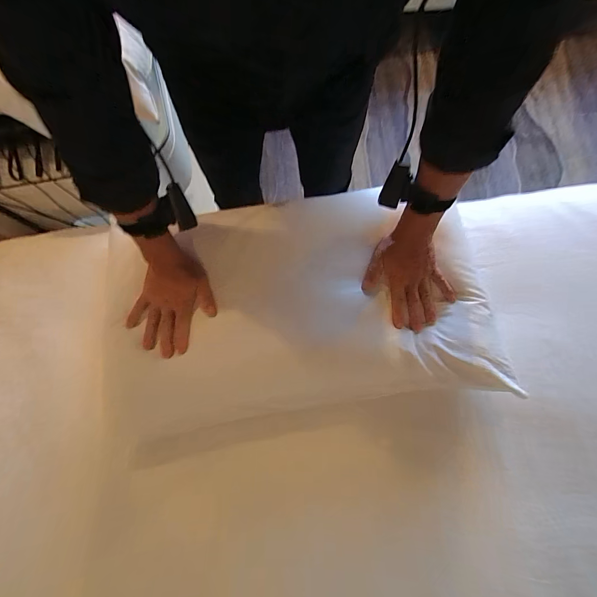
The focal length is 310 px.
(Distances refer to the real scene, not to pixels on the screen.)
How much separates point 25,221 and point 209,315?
2.483 feet

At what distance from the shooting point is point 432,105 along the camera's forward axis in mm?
431

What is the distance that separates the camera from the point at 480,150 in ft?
1.329

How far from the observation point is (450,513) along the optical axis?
58.3 cm

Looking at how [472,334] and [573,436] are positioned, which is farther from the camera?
[573,436]

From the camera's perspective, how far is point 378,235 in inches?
22.21

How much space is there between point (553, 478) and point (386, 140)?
4.318 ft

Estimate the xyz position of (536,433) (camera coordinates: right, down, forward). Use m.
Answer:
(0.491, 0.279, 0.630)

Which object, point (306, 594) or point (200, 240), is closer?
point (200, 240)

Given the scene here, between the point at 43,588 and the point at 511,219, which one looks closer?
the point at 43,588

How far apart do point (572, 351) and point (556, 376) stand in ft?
0.221

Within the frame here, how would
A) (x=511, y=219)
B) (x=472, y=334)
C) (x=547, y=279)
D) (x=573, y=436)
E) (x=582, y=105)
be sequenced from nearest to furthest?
1. (x=472, y=334)
2. (x=573, y=436)
3. (x=547, y=279)
4. (x=511, y=219)
5. (x=582, y=105)

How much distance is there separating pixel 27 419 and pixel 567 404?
3.669ft

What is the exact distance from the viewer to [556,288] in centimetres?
70.5

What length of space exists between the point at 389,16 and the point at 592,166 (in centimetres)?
142.2

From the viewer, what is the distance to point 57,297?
2.265 ft

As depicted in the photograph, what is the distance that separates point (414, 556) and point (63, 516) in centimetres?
69.7

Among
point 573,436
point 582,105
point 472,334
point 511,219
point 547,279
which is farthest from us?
point 582,105

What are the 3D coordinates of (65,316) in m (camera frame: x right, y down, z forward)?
(-0.513, 0.041, 0.683)

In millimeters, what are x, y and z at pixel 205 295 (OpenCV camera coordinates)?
(-168, -5, 563)

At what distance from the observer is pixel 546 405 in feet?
2.096

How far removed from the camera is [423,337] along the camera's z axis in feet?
1.842

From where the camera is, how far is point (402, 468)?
620 mm
